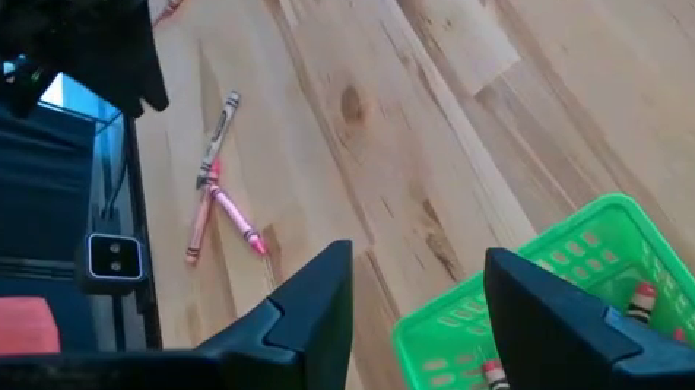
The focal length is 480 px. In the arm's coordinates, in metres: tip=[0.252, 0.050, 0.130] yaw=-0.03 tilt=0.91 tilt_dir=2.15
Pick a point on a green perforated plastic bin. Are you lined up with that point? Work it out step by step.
Green perforated plastic bin: pixel (606, 250)
Where the gripper would land if lowered straight down: (596, 309)
Error right in the picture ≈ 0.013 m
Error up in the picture ≈ 0.021 m
Picture right, in the arm's axes = (cos(yaw), sin(yaw)) = (cos(-0.03), sin(-0.03)) = (1.000, -0.030)
Picture up, in the arm's axes = (-sin(yaw), cos(yaw)) = (0.030, 1.000)
Move = error right × picture right + error up × picture up = 0.013 × (1.000, -0.030) + 0.021 × (0.030, 1.000) = (0.014, 0.021) m
Target = tip + move = (0.252, 0.050) + (0.014, 0.021) = (0.266, 0.071) m
Length of the move = √(0.014² + 0.021²) = 0.025 m
Lined up (within 0.02 m)? 0.025 ≥ 0.02, so no
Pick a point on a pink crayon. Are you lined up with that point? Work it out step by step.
Pink crayon: pixel (250, 232)
Where the gripper would land if lowered straight down: (596, 309)
Error right in the picture ≈ -0.237 m
Error up in the picture ≈ 0.067 m
Picture right, in the arm's axes = (cos(yaw), sin(yaw)) = (cos(-0.03), sin(-0.03)) = (1.000, -0.030)
Picture up, in the arm's axes = (-sin(yaw), cos(yaw)) = (0.030, 1.000)
Move = error right × picture right + error up × picture up = -0.237 × (1.000, -0.030) + 0.067 × (0.030, 1.000) = (-0.235, 0.074) m
Target = tip + move = (0.252, 0.050) + (-0.235, 0.074) = (0.017, 0.124) m
Length of the move = √((-0.235)² + 0.074²) = 0.246 m
Lined up (within 0.02 m)? 0.246 ≥ 0.02, so no
